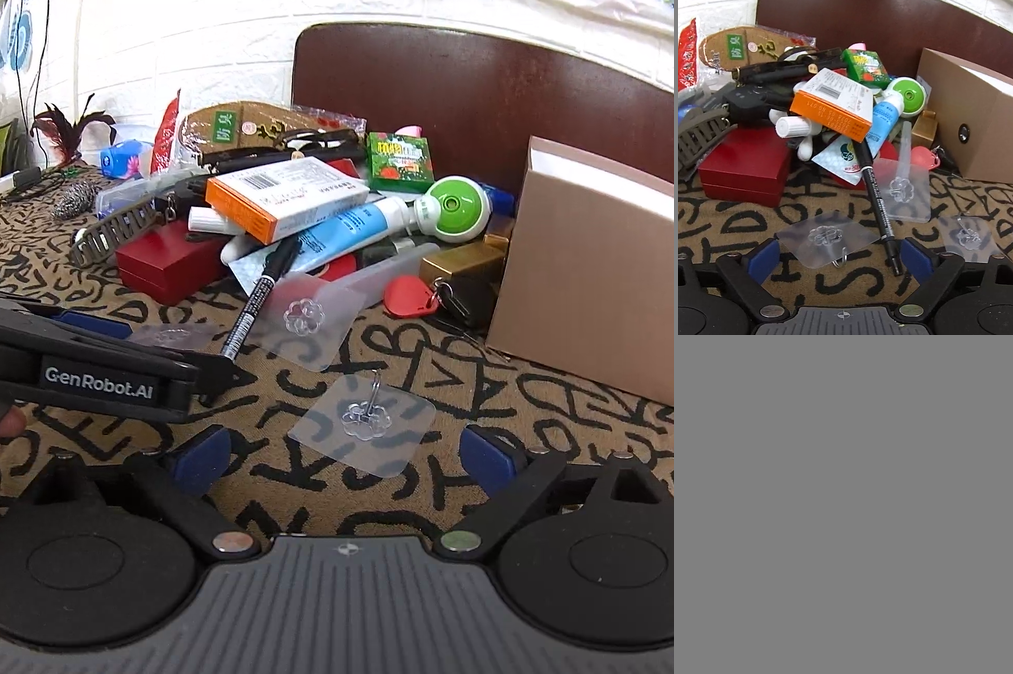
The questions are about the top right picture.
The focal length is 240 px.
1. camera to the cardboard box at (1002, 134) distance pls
22.9cm
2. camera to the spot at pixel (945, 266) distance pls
8.7cm
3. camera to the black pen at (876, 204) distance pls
17.1cm
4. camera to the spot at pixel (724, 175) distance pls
16.6cm
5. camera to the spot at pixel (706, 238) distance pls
14.7cm
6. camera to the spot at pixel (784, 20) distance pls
37.9cm
